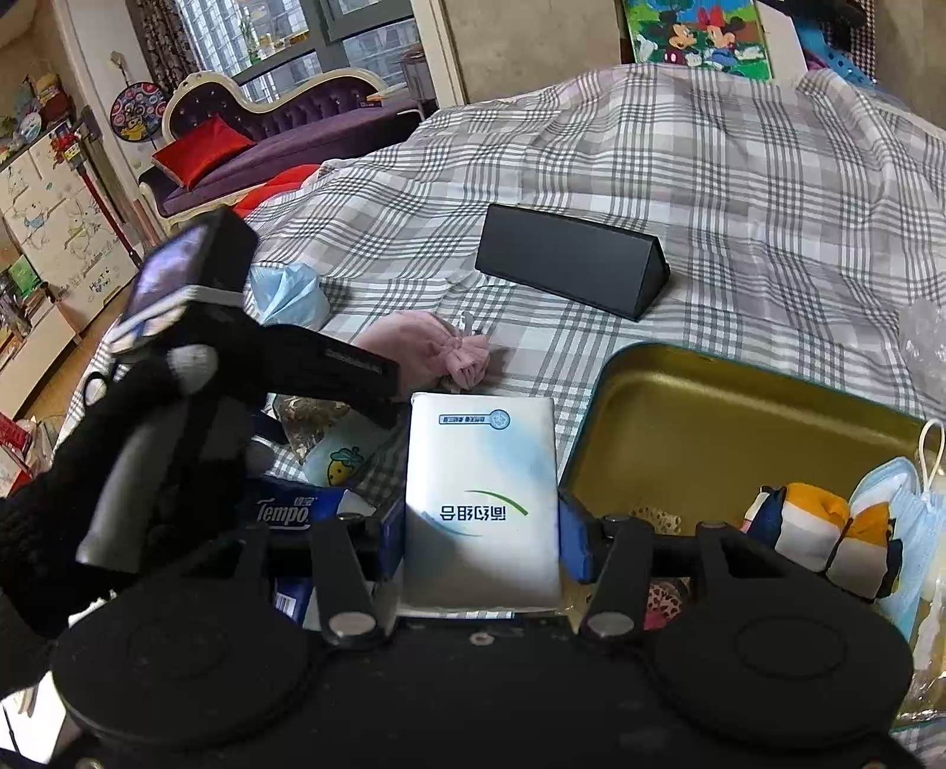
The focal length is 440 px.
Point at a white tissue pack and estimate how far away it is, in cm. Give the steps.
Position in the image: (480, 546)
Edges: (406, 501), (557, 506)
Apparent span = √((557 - 406)² + (506 - 501)²) = 151 px
Physical span ≈ 4.3 cm
Depth = focal length × physical span / apparent span = 440 × 4.3 / 151 = 12.5 cm
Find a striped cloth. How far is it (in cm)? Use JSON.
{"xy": [796, 215], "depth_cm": 38.8}
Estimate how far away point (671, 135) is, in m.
0.429
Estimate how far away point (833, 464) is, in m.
0.217
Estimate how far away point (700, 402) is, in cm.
26.1
